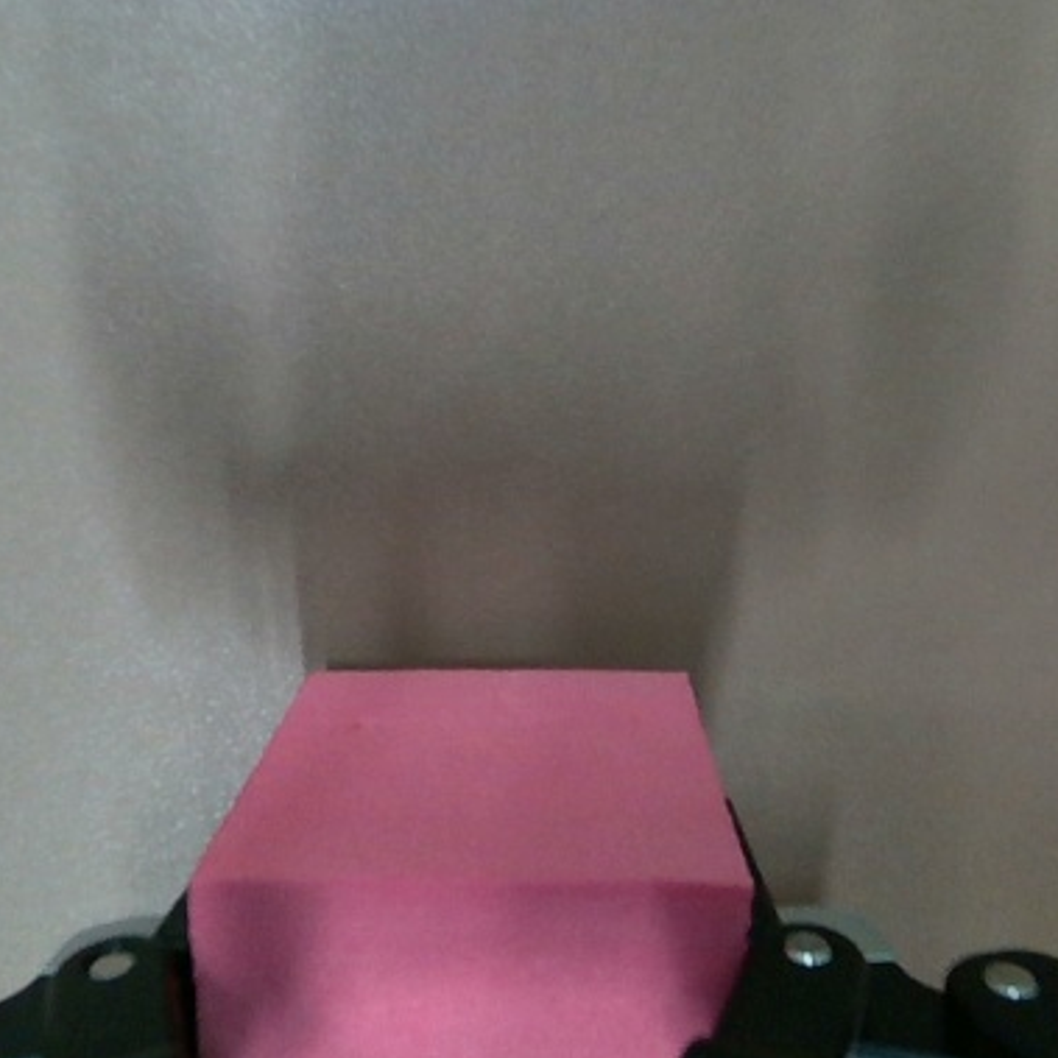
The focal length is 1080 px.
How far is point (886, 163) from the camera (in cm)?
17.2
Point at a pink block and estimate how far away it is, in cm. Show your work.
Location: (470, 900)
Edge pixels: (191, 890), (749, 890)
Span in the image = 749 − 191 = 558 px
Actual span ≈ 5.7 cm
Distance = focal length × actual span / span in the image = 1080 × 5.7 / 558 = 11.0 cm
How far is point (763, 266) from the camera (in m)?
0.174
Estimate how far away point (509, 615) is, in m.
0.181
